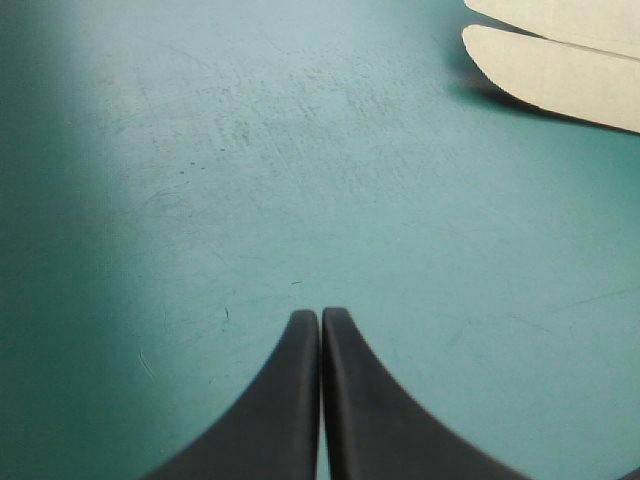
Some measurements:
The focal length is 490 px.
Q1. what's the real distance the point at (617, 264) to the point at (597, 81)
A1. approximately 190 millimeters

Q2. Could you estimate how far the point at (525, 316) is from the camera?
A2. approximately 335 millimeters

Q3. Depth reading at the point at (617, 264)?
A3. approximately 376 millimeters

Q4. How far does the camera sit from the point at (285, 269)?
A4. approximately 343 millimeters

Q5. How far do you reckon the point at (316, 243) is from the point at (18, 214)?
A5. approximately 212 millimeters

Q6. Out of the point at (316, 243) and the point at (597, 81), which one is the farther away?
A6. the point at (597, 81)

